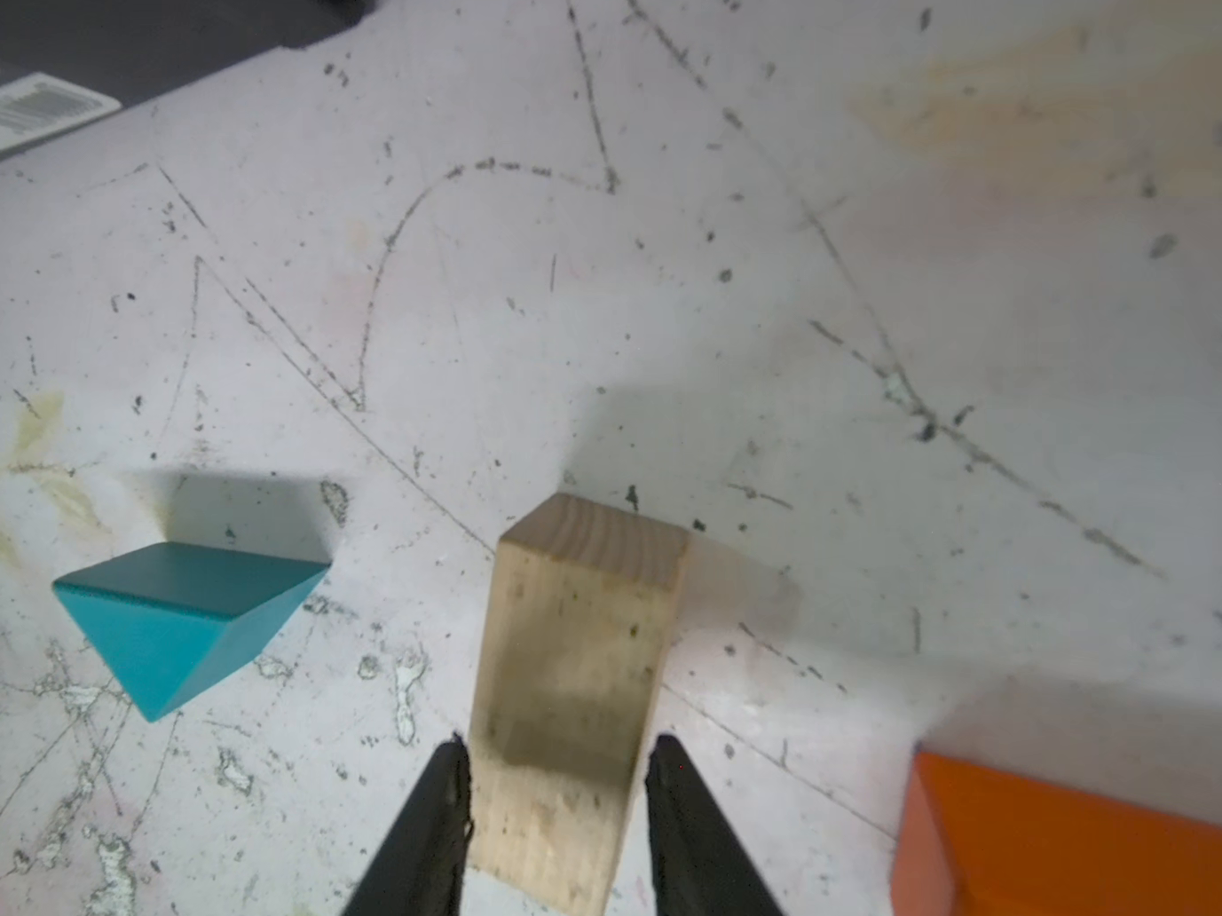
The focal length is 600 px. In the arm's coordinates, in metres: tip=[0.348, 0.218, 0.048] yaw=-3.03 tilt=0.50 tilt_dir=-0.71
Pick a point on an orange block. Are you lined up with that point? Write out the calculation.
Orange block: at (1041, 879)
Where the gripper would land: (562, 762)
Offset right in the image ~ 0.069 m
Offset up in the image ~ -0.007 m
Image right, in the arm's axes = (cos(yaw), sin(yaw)) = (cos(-3.03), sin(-3.03)) = (-0.994, -0.111)
Image up, in the arm's axes = (-sin(yaw), cos(yaw)) = (0.111, -0.994)
Move = offset right * image right + offset up * image up = 0.069 * (-0.994, -0.111) + (-0.007) * (0.111, -0.994) = (-0.069, -0.001) m
Goal = tip + move = (0.348, 0.218) + (-0.069, -0.001) = (0.279, 0.217) m
Distance to move = sqrt((-0.069)**2 + (-0.001)**2) = 0.069 m
Lined up (within 0.02 m)? 0.069 >= 0.02, so no
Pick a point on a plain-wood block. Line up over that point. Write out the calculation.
Plain-wood block: at (586, 587)
Where the gripper would land: (562, 762)
Offset right in the image ~ 0.004 m
Offset up in the image ~ 0.029 m
Image right, in the arm's axes = (cos(yaw), sin(yaw)) = (cos(-3.03), sin(-3.03)) = (-0.994, -0.111)
Image up, in the arm's axes = (-sin(yaw), cos(yaw)) = (0.111, -0.994)
Move = offset right * image right + offset up * image up = 0.004 * (-0.994, -0.111) + 0.029 * (0.111, -0.994) = (-0.001, -0.029) m
Goal = tip + move = (0.348, 0.218) + (-0.001, -0.029) = (0.347, 0.189) m
Distance to move = sqrt((-0.001)**2 + (-0.029)**2) = 0.029 m
Lined up before moving (within 0.02 m)? 0.029 >= 0.02, so no
